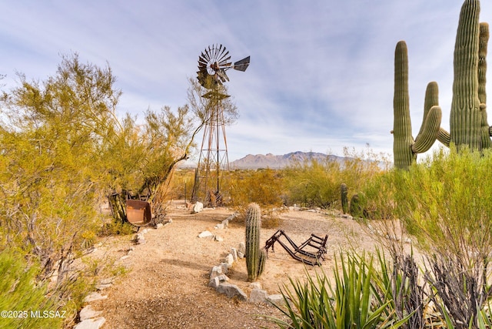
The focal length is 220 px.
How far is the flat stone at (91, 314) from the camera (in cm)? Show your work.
Edges: (79, 317), (102, 311)
Actual size: about 30.6 cm
Size in pixels = sqrt((102 - 79)^2 + (317 - 311)^2) = 24 px
Depth = focal length * actual size / size in pixels = 220 * 30.6 / 24 = 280.5 cm
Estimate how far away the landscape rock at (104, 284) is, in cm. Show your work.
Edges: (95, 287), (114, 280)
Actual size: about 31.6 cm
Size in pixels = sqrt((114 - 95)^2 + (287 - 280)^2) = 20 px
Depth = focal length * actual size / size in pixels = 220 * 31.6 / 20 = 347.6 cm
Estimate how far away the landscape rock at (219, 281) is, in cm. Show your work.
Edges: (209, 285), (226, 275)
Actual size: about 32.9 cm
Size in pixels = sqrt((226 - 209)^2 + (285 - 275)^2) = 20 px
Depth = focal length * actual size / size in pixels = 220 * 32.9 / 20 = 361.9 cm
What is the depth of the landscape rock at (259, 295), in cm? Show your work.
Edges: (249, 295), (268, 295)
Actual size: about 28.3 cm
Size in pixels = 268 - 249 = 19 px
Depth = focal length * actual size / size in pixels = 220 * 28.3 / 19 = 327.7 cm
